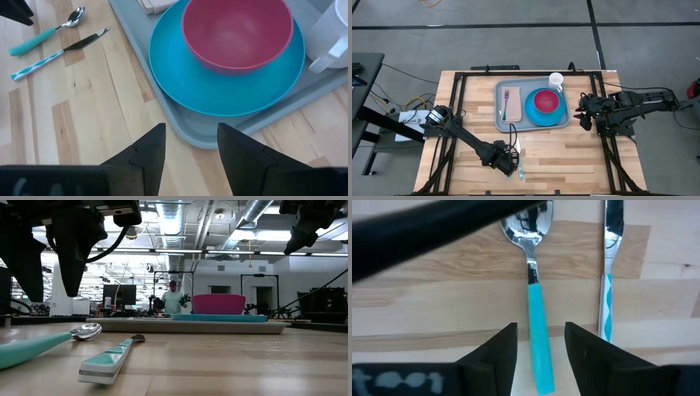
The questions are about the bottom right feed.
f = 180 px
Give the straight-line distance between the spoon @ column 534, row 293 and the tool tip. About 50 mm from the spoon @ column 534, row 293.
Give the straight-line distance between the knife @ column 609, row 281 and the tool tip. About 90 mm from the knife @ column 609, row 281.
